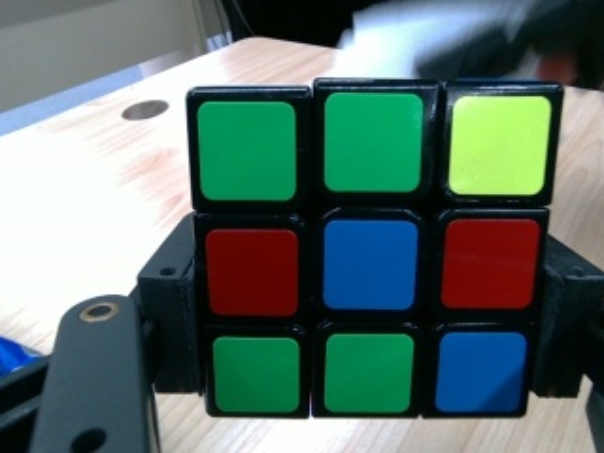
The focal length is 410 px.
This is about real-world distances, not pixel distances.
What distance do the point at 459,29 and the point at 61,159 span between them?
0.344 metres

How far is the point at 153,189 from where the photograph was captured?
0.312 meters

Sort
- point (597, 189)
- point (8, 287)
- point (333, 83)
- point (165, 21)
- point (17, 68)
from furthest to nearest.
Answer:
point (165, 21) → point (17, 68) → point (597, 189) → point (8, 287) → point (333, 83)

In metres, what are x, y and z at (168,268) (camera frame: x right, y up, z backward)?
(-0.024, -0.008, -0.073)

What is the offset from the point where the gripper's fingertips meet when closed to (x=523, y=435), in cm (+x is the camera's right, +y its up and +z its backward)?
(7.5, -7.9, -4.5)

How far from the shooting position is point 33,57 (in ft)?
4.411

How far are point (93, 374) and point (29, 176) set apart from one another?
1.181 feet

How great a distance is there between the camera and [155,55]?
1686 mm

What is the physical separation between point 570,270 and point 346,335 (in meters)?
0.040

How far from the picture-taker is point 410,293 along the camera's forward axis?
0.234ft

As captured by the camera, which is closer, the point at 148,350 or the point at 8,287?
the point at 148,350

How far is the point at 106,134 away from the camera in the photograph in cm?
39.6

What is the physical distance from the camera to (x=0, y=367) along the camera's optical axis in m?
0.165

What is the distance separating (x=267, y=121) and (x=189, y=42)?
6.426ft

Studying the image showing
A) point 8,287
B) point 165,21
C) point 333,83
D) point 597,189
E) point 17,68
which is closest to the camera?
point 333,83

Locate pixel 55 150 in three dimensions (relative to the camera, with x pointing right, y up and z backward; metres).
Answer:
(-0.227, 0.071, -0.379)

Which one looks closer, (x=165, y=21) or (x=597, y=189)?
(x=597, y=189)

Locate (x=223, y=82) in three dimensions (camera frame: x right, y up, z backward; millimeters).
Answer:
(-90, 166, -472)

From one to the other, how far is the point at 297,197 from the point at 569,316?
0.049 meters

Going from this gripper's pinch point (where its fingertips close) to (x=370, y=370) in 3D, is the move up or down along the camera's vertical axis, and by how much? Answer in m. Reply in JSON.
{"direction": "down", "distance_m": 0.024}

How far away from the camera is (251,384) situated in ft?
0.251

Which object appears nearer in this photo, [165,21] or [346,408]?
[346,408]

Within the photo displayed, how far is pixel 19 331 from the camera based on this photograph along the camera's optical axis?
0.715 ft

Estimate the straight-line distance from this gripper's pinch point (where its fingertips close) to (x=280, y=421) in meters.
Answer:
0.100

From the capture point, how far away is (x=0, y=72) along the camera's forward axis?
128.9 cm

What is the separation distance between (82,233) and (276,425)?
19.4 centimetres

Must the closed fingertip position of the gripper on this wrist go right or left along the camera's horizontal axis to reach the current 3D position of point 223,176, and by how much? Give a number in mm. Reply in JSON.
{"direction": "left", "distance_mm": 25}
